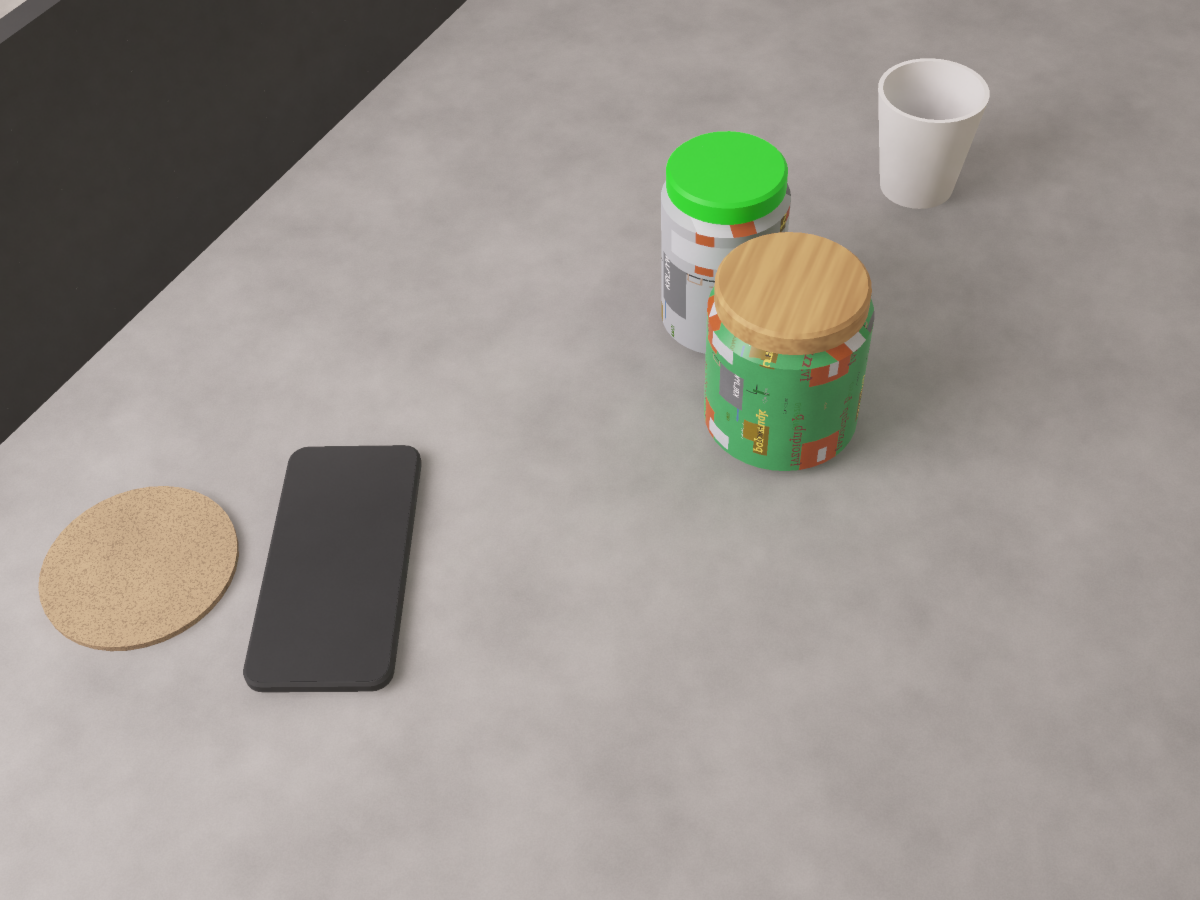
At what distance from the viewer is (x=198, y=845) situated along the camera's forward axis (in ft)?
1.964

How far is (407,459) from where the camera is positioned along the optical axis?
73.1 cm

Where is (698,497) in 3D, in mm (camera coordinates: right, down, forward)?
(54, 26, 716)

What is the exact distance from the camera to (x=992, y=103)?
3.059 feet

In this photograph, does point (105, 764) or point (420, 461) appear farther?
point (420, 461)

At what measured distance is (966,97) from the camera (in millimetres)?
840

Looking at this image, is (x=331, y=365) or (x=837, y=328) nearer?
(x=837, y=328)

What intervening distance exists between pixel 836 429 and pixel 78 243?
1.757 feet

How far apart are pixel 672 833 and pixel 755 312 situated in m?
0.254

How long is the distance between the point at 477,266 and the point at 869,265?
0.818ft

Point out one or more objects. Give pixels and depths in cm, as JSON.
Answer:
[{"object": "phone", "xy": [336, 571], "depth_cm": 68.4}, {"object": "coaster", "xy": [138, 568], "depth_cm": 69.5}]

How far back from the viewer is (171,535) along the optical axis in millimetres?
708

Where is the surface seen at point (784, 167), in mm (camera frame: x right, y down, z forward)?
(100, -153, 711)

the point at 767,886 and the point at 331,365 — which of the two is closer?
the point at 767,886

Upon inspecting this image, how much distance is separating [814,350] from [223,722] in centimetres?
34.2

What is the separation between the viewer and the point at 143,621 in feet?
2.209

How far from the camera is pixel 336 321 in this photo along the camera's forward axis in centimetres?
81.6

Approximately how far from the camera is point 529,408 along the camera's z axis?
76.3 centimetres
